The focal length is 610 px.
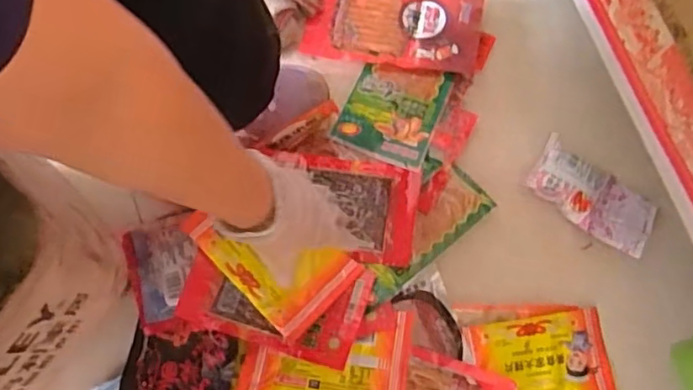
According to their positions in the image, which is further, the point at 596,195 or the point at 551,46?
the point at 551,46

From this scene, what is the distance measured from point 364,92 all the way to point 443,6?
0.458ft

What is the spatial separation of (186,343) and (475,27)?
1.509 feet

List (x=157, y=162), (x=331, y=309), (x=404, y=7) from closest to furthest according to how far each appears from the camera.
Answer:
(x=157, y=162), (x=331, y=309), (x=404, y=7)

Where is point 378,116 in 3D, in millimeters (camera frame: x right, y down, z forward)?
(35, -86, 667)

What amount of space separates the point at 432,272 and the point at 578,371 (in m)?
0.179

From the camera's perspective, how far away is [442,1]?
2.307 ft

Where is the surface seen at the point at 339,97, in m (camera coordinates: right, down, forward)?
(-0.008, -0.109, 0.677)

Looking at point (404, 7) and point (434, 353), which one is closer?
point (434, 353)

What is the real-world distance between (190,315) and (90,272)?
13.9 centimetres

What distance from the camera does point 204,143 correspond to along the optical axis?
1.133ft

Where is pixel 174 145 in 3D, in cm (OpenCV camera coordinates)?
(-9.2, -2.6, 32.6)

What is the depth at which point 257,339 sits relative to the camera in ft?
1.928

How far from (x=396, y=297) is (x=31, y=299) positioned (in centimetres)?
34.5

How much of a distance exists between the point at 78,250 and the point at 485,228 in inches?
15.84

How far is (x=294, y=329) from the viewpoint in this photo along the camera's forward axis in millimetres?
602

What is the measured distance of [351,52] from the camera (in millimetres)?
697

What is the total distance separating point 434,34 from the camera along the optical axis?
0.689 m

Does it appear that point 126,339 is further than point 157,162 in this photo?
Yes

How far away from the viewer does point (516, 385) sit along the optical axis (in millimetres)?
610

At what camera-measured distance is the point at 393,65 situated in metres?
0.685

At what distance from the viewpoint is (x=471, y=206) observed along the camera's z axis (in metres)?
0.657

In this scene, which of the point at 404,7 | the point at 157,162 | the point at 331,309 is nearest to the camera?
the point at 157,162
